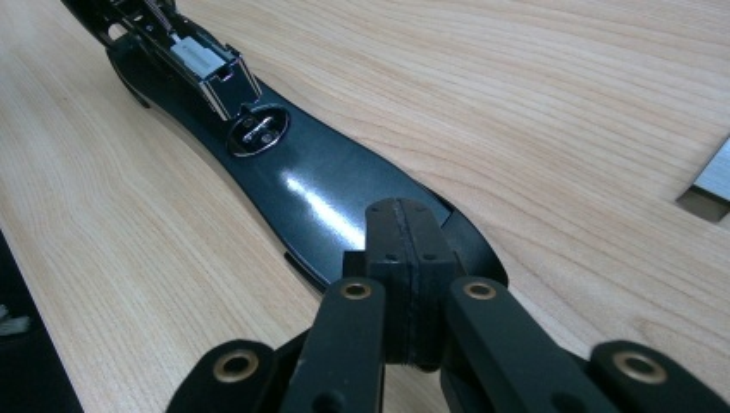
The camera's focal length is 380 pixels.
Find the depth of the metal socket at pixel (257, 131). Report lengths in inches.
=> 5.9 inches
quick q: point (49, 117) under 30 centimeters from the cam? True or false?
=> true
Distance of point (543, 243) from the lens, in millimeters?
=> 122 millimeters
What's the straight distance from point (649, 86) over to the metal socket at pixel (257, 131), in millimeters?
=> 157 millimeters
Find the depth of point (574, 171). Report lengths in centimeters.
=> 13.4 centimeters
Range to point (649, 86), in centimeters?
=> 14.7 centimeters
